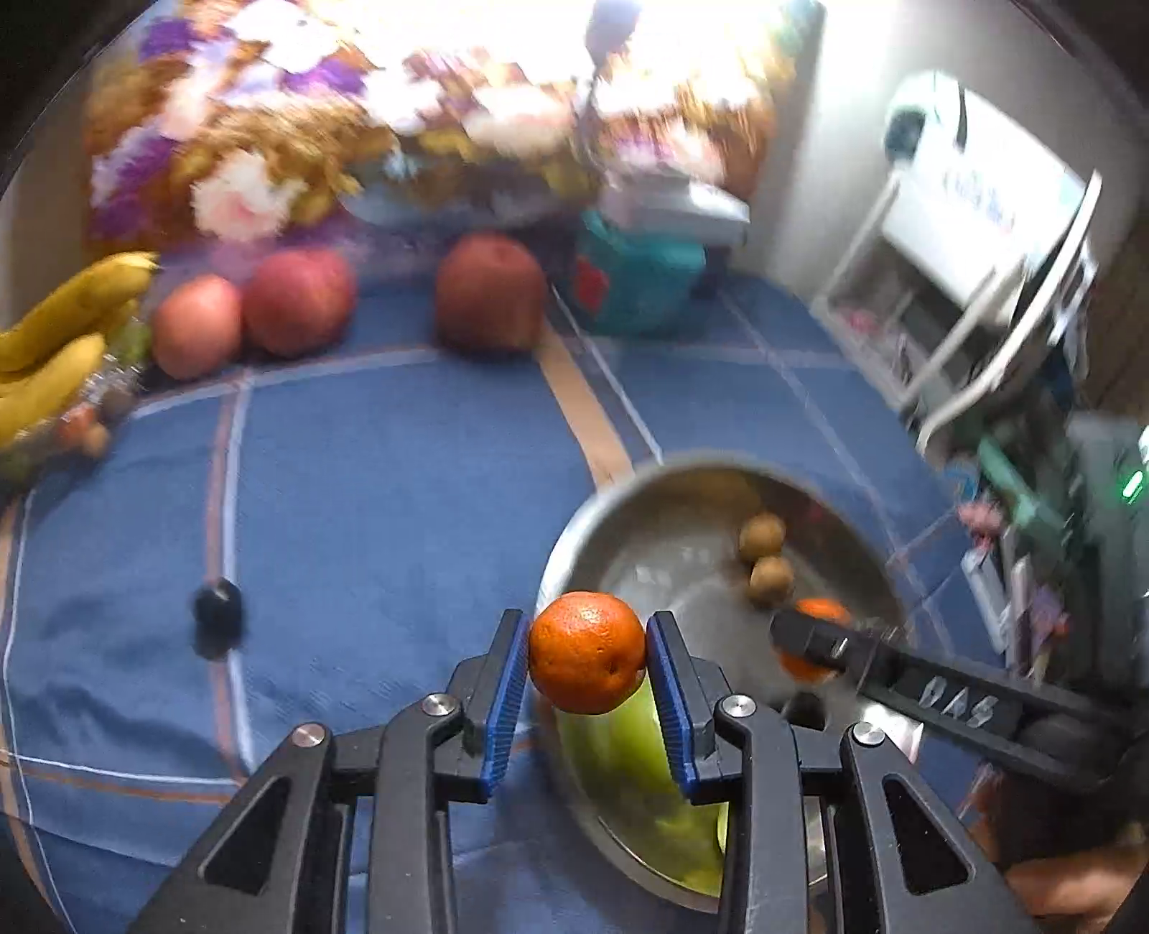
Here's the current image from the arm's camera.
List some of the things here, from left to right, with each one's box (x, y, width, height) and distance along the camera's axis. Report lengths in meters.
- red apple: [243, 249, 114, 109], 0.200 m
- red apple: [435, 234, 112, 117], 0.233 m
- metal bowl: [534, 454, 387, 458], 0.226 m
- teal plastic box: [567, 211, 138, 125], 0.282 m
- brown longan fruit: [739, 512, 47, 51], 0.230 m
- brown longan fruit: [747, 556, 48, 49], 0.218 m

